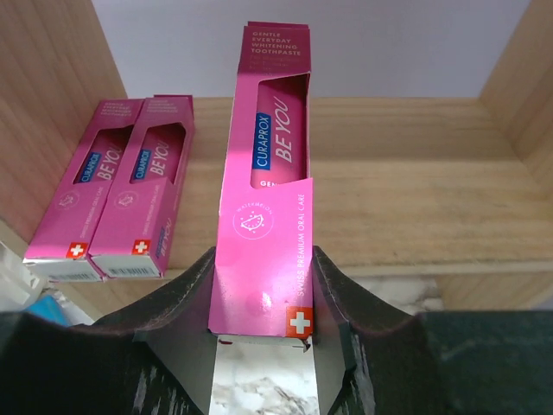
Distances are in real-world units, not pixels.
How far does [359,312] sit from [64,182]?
0.231 metres

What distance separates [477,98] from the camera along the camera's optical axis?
360 mm

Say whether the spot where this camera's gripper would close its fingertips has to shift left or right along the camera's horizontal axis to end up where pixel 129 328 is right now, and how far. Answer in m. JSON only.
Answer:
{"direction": "left", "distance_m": 0.023}

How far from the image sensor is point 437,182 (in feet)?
0.928

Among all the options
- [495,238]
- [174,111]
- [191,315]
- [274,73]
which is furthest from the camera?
[174,111]

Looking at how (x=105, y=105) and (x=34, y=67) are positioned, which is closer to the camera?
(x=34, y=67)

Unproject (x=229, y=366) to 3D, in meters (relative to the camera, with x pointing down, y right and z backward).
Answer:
(0.182, -0.058, -0.392)

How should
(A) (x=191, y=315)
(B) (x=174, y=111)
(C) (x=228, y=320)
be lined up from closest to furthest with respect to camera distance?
1. (A) (x=191, y=315)
2. (C) (x=228, y=320)
3. (B) (x=174, y=111)

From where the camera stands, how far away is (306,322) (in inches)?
4.57

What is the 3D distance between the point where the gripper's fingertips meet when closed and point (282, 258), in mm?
25

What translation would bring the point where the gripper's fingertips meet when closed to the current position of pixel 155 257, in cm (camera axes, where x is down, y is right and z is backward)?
(1.0, -7.1, -6.1)

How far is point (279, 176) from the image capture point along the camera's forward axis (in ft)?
0.481

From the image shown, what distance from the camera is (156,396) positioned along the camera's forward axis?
67 millimetres

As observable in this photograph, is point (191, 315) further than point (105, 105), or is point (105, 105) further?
point (105, 105)

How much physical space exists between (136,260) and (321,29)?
0.386 meters

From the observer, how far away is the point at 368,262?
23.6 centimetres

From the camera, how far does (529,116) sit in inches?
11.43

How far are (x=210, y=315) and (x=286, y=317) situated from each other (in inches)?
1.01

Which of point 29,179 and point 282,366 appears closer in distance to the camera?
point 29,179

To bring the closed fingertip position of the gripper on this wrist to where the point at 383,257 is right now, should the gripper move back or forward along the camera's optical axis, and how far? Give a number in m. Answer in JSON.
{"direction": "forward", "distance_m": 0.089}

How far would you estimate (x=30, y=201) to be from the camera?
0.203 metres

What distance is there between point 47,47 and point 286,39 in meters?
0.163

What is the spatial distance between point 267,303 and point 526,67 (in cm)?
32.1

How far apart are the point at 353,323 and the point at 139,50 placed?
20.40 inches

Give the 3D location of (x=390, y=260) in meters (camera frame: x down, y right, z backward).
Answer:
(0.036, 0.078, -0.237)

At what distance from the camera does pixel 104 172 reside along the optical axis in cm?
25.0

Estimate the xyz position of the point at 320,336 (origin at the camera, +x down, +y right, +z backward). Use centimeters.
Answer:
(3.3, 1.1, -8.7)
